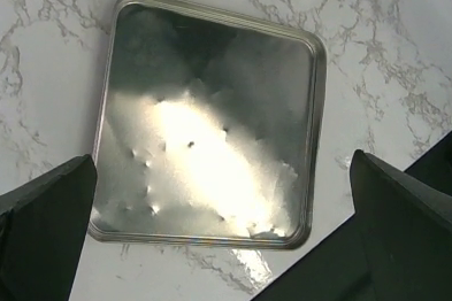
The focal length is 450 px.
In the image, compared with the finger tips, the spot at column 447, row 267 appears lower.
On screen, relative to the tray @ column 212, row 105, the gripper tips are lower.
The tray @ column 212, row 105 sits 21 cm from the gripper's fingertips.
